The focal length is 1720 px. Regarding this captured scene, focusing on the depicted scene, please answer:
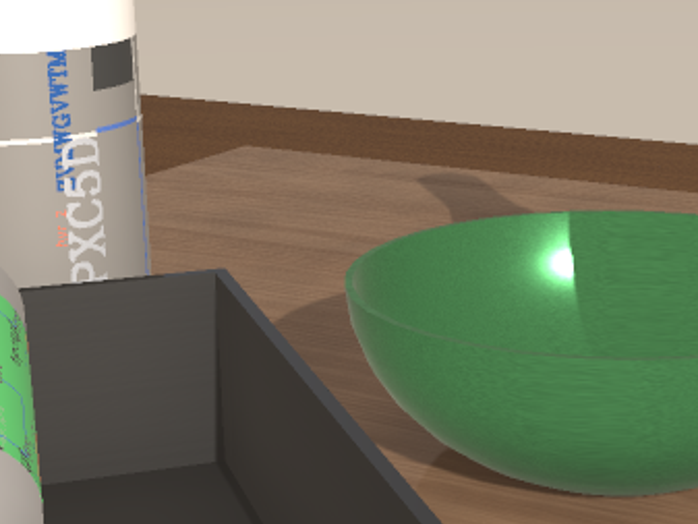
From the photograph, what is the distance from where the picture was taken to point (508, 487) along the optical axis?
0.61 metres

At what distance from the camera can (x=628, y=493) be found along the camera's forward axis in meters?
0.58

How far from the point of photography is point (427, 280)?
0.69 meters

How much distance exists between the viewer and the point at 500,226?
710mm

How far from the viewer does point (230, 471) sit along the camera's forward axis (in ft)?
2.05
